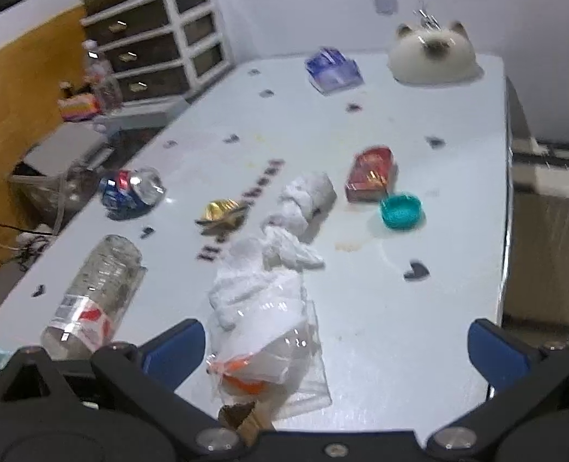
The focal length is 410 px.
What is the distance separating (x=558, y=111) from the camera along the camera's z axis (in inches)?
31.20

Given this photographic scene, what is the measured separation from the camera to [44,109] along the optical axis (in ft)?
3.669

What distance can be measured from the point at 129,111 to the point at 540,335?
4.427 feet

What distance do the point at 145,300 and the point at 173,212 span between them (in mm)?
172

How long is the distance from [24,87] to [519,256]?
1511 mm

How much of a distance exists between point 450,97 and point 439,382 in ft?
1.808

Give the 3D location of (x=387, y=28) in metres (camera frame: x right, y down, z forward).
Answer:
(0.237, -0.491, 0.868)

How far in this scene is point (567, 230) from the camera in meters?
0.752

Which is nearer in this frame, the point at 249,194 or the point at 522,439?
the point at 522,439

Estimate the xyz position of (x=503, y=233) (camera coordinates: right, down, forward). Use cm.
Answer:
(24.7, 0.4, 41.1)

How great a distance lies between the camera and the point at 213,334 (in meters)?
0.423

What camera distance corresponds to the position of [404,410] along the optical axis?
0.305 meters

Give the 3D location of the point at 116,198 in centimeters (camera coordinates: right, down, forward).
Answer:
(-28.0, -5.2, 63.1)

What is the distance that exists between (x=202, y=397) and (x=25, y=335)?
326 mm

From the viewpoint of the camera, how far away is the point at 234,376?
0.334 m

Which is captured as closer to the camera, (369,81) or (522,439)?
(522,439)

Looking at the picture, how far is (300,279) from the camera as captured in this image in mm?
429

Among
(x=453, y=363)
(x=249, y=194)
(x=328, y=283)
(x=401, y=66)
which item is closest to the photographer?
(x=453, y=363)

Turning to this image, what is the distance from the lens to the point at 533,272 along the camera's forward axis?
0.886 meters

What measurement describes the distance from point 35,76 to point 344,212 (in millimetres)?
1149

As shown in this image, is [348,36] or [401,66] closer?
[401,66]

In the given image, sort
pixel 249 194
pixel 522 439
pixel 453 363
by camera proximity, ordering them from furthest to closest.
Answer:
pixel 249 194, pixel 453 363, pixel 522 439

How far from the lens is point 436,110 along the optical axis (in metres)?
0.648
